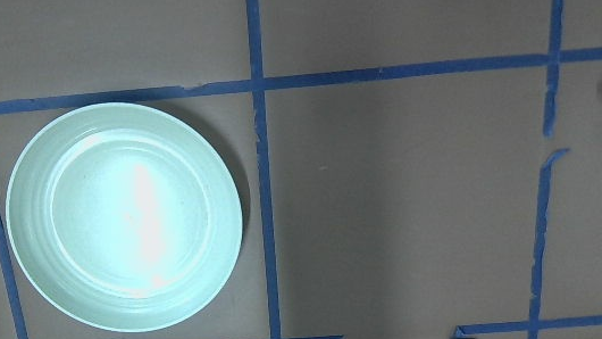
What's the minimum gripper opening that fits around the plate at <123, 208>, in cm? No need to be exact. Answer in a sentence. I'd estimate 20 centimeters.
Range to the plate at <123, 208>, in cm? No need to be exact. Tell me briefly. Roughly 46 centimeters.
